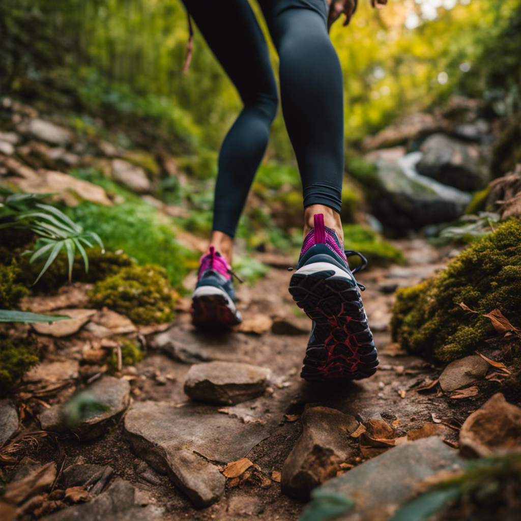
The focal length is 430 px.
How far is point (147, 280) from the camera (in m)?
0.948
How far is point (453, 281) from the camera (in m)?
0.690
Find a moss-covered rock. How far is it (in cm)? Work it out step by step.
Pixel: (137, 294)
Edges: (92, 288), (172, 299)
Span in pixels = sqrt((172 - 92)^2 + (299 - 288)^2) = 81 px
Real span: about 17.2 cm
Depth = focal length * real span / span in pixels = 430 * 17.2 / 81 = 91.3 cm
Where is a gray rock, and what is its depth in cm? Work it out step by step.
Pixel: (190, 444)
Edges: (124, 425), (239, 459)
Span in pixels = sqrt((239 - 124)^2 + (459 - 425)^2) = 120 px
Real span: about 16.0 cm
Depth = focal length * real span / span in pixels = 430 * 16.0 / 120 = 57.3 cm
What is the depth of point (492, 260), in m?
0.641
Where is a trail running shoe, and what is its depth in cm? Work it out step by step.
Pixel: (333, 309)
Edges: (316, 215), (345, 379)
Span in pixels = sqrt((345 - 316)^2 + (379 - 215)^2) = 167 px
Real span: about 20.8 cm
Depth = focal length * real span / span in pixels = 430 * 20.8 / 167 = 53.6 cm
